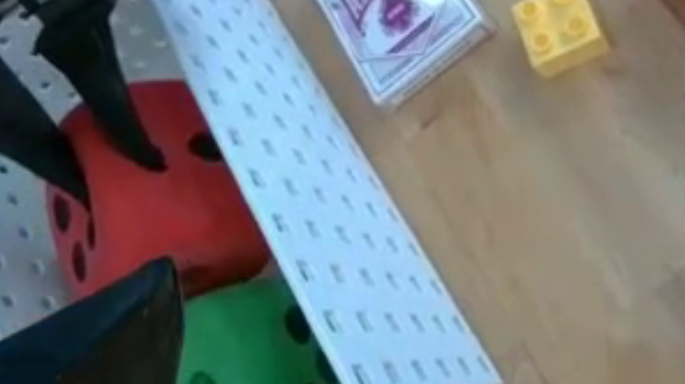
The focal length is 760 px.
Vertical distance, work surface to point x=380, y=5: 2 cm
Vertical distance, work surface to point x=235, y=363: 8 cm
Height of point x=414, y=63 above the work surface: 2 cm
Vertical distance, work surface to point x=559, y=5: 2 cm
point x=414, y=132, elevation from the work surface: 0 cm
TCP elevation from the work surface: 22 cm
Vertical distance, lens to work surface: 32 cm
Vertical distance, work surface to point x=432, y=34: 2 cm
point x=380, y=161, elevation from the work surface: 0 cm
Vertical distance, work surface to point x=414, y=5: 2 cm
